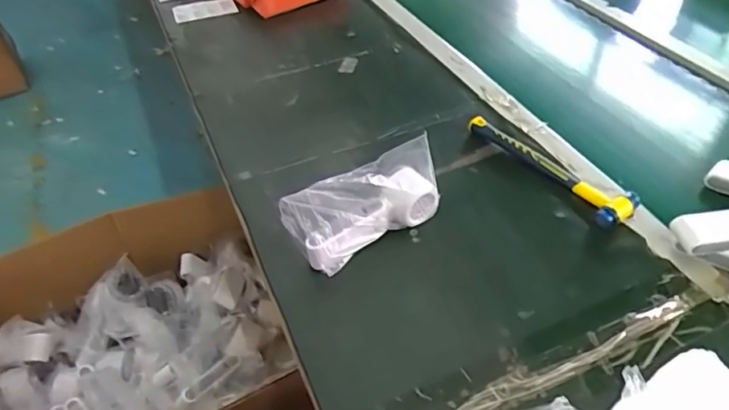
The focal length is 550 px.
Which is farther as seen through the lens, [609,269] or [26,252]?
[26,252]

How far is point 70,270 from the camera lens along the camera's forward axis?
927 millimetres

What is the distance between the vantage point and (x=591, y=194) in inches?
25.77

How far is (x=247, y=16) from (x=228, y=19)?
3.7cm

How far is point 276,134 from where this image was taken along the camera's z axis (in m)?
0.808

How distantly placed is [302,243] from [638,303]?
35.9 cm

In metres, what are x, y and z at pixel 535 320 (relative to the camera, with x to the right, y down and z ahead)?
(0.175, 0.118, 0.562)

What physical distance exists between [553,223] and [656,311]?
14.8cm

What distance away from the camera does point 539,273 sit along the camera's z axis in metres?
0.602

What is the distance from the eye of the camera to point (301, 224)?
23.03 inches

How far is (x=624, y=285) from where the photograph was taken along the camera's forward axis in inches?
22.87

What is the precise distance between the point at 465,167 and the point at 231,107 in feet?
1.309

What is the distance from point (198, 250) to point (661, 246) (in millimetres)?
726

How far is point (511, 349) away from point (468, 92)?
455mm

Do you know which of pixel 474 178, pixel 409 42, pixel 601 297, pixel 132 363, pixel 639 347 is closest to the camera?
pixel 639 347

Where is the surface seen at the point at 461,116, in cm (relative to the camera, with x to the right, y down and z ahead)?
(14.2, -13.0, 80.3)

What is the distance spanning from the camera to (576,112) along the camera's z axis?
1.671 meters

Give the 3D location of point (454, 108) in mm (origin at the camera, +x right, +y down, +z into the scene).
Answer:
(135, -146, 823)

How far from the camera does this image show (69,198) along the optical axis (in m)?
1.936

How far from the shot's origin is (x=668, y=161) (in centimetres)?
168.9

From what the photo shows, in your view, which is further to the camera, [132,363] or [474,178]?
[132,363]

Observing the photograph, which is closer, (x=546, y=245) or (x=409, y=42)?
(x=546, y=245)

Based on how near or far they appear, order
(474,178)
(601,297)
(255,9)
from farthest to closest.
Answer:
(255,9) > (474,178) > (601,297)
